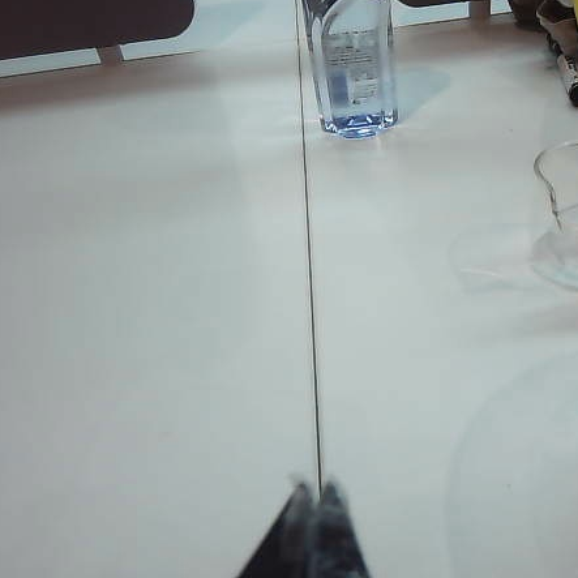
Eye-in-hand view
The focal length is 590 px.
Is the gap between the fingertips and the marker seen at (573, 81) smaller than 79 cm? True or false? true
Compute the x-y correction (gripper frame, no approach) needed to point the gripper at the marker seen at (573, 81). right by 15.6 cm, then down by 4.0 cm
